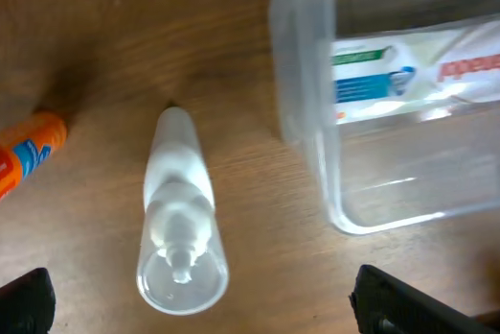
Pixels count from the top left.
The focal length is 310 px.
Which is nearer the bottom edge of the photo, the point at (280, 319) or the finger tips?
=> The point at (280, 319).
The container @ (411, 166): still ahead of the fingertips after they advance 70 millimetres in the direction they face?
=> Yep.
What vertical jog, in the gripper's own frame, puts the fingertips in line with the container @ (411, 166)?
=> 3.4 centimetres down.
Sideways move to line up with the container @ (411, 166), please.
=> 16.8 centimetres to the right.
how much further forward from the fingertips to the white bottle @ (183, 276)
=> ~0.9 centimetres.
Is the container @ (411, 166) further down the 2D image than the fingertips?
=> Nope.
